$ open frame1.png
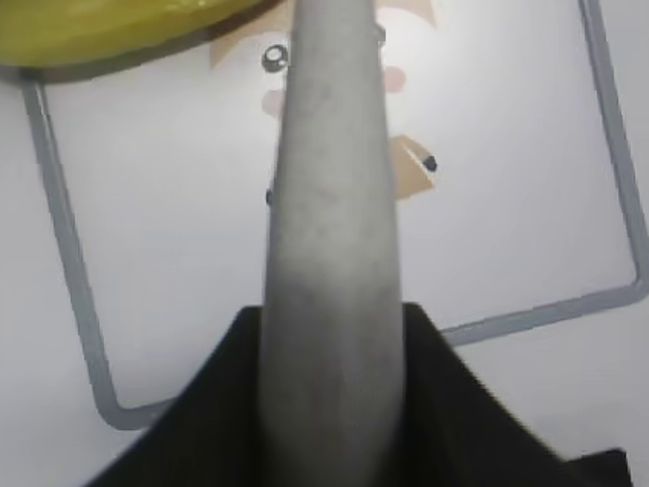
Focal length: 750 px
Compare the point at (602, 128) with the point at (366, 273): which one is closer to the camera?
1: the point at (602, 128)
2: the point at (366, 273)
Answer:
2
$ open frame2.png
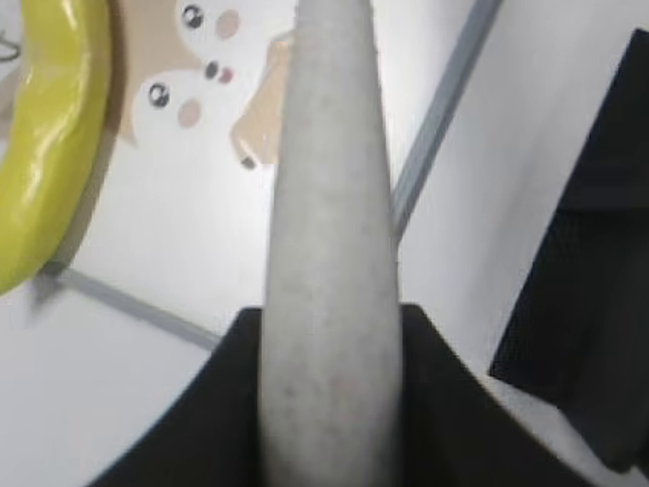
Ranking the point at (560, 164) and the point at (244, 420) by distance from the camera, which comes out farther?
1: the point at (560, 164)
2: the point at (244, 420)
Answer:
1
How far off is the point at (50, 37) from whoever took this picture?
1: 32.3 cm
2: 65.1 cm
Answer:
1
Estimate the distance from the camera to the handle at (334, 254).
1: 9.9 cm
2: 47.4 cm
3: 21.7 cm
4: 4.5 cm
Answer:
1
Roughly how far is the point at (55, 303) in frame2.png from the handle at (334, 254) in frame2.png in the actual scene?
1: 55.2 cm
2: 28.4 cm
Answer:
2
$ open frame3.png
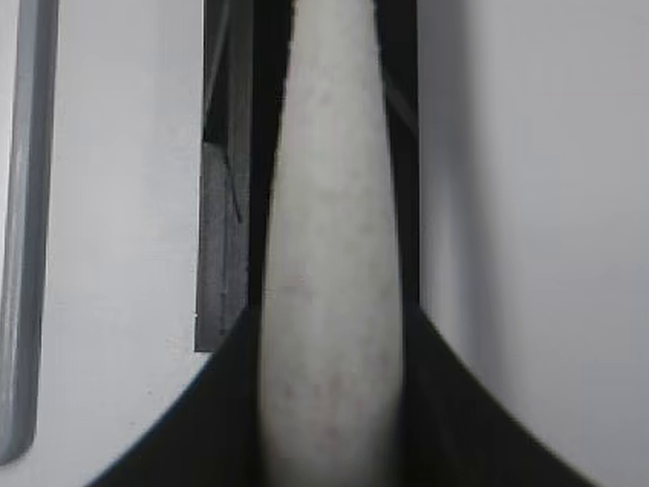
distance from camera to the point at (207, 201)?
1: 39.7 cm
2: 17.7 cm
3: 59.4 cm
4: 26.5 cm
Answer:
4
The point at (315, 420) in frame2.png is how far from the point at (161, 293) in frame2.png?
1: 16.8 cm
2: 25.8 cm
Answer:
2
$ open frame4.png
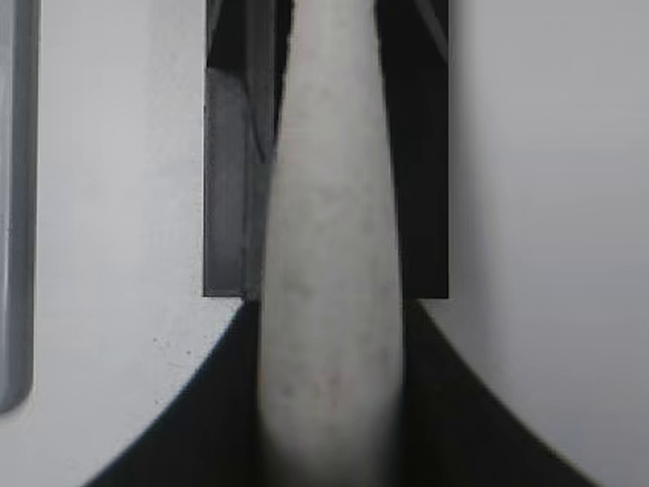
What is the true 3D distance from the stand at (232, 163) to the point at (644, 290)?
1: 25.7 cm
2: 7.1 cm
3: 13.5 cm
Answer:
3
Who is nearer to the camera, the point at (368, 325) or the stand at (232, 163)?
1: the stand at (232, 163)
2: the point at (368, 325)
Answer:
2
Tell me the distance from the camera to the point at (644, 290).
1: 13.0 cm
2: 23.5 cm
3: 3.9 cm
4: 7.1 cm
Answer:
2
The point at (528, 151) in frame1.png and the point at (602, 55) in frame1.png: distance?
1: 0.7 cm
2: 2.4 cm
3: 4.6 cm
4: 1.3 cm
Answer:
3
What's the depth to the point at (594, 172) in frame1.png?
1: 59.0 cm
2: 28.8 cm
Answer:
2
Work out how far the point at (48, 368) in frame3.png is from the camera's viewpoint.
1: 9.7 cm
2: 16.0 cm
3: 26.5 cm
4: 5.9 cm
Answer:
3
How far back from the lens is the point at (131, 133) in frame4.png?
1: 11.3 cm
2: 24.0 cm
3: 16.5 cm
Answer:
2
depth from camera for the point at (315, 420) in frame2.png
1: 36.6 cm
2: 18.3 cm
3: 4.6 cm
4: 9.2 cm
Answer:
4
